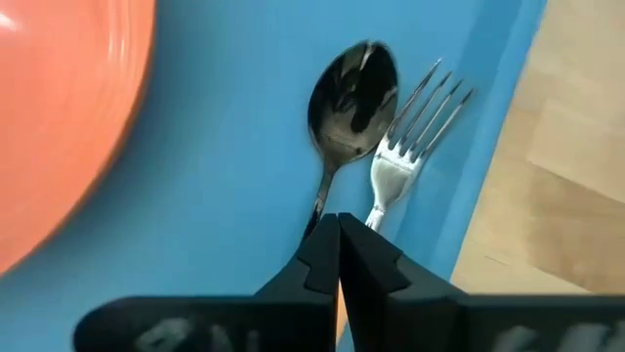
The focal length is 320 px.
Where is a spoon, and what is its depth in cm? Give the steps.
Position in the image: (353, 106)
Edges: (308, 118), (364, 155)
Apparent span = sqrt((364 - 308)**2 + (155 - 118)**2) = 67 px
True span ~ 3.1 cm
Depth = focal length * true span / apparent span = 320 * 3.1 / 67 = 14.8 cm
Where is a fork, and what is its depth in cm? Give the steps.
Position in the image: (400, 156)
Edges: (386, 131), (427, 158)
Apparent span = sqrt((427 - 386)**2 + (158 - 131)**2) = 49 px
True span ~ 2.4 cm
Depth = focal length * true span / apparent span = 320 * 2.4 / 49 = 15.7 cm
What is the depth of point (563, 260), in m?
0.154
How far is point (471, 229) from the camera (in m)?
0.154
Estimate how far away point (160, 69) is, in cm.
15.4
